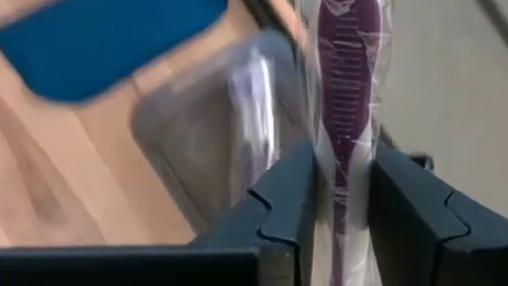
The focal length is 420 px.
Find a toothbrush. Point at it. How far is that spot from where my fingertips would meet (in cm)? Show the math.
Where the fingertips would meet: at (348, 160), depth ≈ 10.9 cm
Toothbrush: at (349, 30), depth ≈ 8.5 cm
Ahead = object depth - fingertip depth = 8.5 - 10.9 = -2.4 cm
Right of the fingertips ≈ -0.2 cm
Down from the fingertips ≈ -3.1 cm
Total distance = √(ahead² + right² + down²) = √((-2.4)² + (-0.2)² + (-3.1)²) = 3.9 cm
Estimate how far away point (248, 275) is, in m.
0.034
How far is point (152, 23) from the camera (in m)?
0.391
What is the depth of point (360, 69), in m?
0.085
